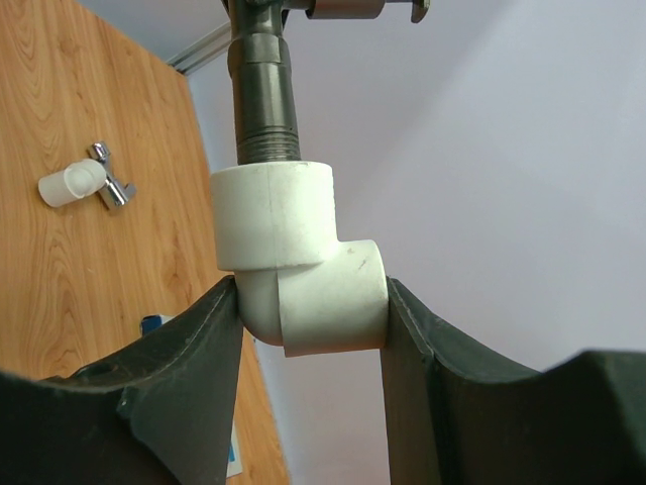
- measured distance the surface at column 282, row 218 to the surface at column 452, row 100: 64 cm
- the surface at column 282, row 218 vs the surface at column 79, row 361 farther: the surface at column 79, row 361
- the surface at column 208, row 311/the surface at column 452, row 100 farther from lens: the surface at column 452, row 100
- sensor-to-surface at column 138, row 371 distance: 7 cm
